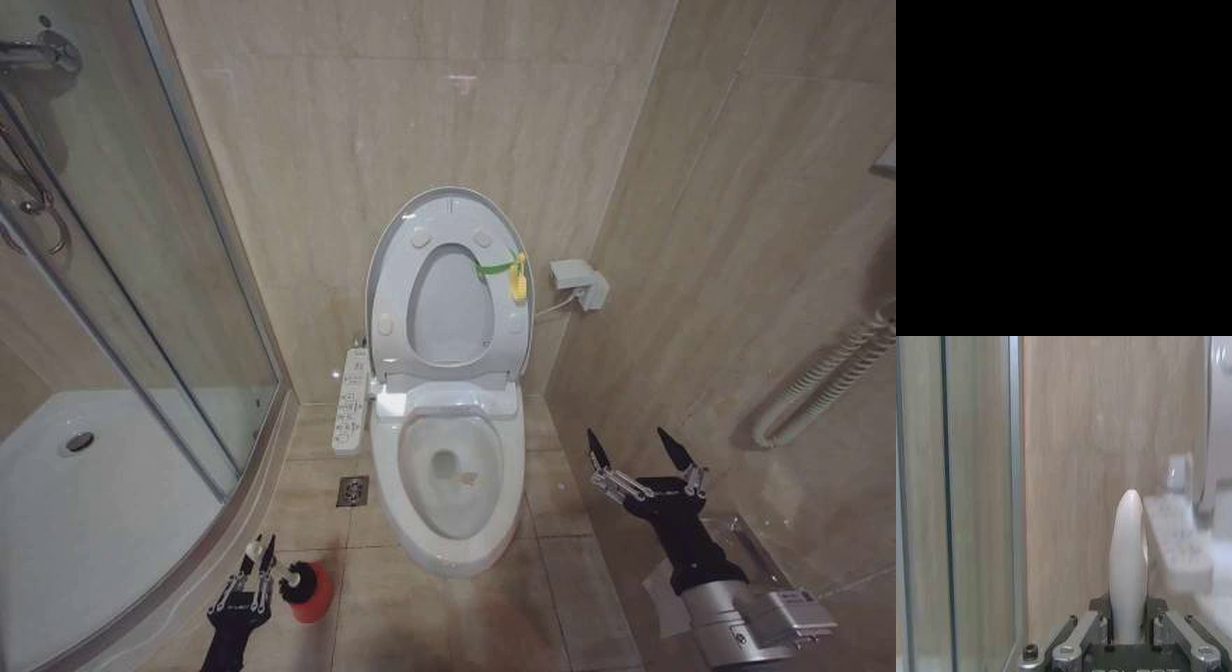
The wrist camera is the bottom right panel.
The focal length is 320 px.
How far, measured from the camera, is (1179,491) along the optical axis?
68.8 centimetres

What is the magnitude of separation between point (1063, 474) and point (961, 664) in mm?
439

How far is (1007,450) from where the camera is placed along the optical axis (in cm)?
86.9

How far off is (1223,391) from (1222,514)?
163mm

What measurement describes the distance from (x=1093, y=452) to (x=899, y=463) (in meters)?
0.543

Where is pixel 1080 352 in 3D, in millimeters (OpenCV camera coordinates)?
(46, -316, 890)

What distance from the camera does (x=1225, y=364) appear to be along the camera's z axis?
0.516 metres

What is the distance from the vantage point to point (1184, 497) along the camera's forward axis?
2.112ft

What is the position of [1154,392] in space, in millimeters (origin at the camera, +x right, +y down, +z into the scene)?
(255, -237, 873)

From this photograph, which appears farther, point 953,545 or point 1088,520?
point 1088,520

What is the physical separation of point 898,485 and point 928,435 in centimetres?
7.6

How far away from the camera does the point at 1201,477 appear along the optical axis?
0.546 metres

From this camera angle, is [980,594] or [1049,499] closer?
[980,594]

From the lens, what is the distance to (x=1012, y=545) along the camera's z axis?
0.892m

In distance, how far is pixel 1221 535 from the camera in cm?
54.5

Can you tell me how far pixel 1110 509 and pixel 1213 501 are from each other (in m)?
0.378

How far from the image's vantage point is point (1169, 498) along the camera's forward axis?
0.649 m

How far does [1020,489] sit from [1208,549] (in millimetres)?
541

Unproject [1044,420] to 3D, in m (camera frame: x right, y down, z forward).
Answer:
(-0.054, -0.173, 0.908)

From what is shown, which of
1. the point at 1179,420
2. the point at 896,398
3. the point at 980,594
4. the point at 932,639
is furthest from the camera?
the point at 1179,420

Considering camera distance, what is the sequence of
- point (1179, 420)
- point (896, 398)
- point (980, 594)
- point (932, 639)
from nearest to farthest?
point (896, 398) < point (932, 639) < point (980, 594) < point (1179, 420)

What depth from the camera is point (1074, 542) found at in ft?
2.951

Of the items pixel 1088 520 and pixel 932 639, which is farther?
pixel 1088 520
